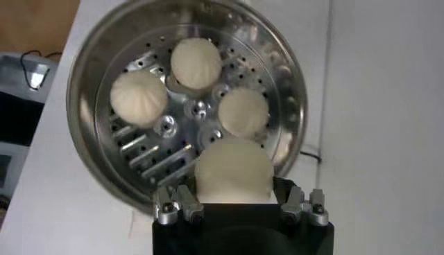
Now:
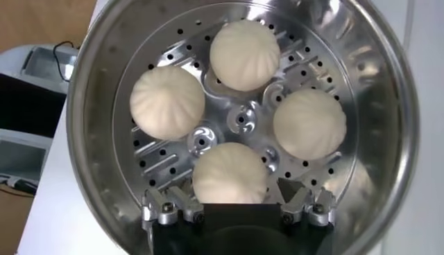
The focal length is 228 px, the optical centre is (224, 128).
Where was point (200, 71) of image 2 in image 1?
[163, 74]
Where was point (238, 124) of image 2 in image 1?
[193, 113]
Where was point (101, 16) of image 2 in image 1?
[91, 33]
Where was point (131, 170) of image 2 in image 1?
[111, 149]
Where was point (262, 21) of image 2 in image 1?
[209, 39]
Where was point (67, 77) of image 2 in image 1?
[34, 84]
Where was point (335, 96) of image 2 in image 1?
[263, 93]
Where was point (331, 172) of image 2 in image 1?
[262, 147]
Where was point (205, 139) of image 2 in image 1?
[168, 124]
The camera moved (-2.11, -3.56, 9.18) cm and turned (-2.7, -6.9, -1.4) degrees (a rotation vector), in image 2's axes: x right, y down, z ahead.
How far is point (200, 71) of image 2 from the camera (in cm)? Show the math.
Same point in image 1: (163, 74)
Lens distortion: small
Corrected for the turn = (163, 74) rotated by (2.7, 6.9, 1.4) degrees = (193, 63)
Shift in y = 63 − 71 = -8 px, too small to triangulate
Depth ≈ 26.4 cm
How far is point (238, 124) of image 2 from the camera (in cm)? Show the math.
Same point in image 1: (193, 113)
Lens distortion: small
Corrected for the turn = (193, 113) rotated by (2.7, 6.9, 1.4) degrees = (221, 102)
Shift in y = 102 − 124 = -22 px
Pixels from centre = 102 − 128 = -26 px
Depth = (focal length × move down − pixels from centre × move ahead) ÷ shift = (228 × (-3.56) − (-26) × 9.18) ÷ (-22) = (-811.68 − (-238.68)) ÷ (-22) = -573 ÷ (-22) = 26.0 cm
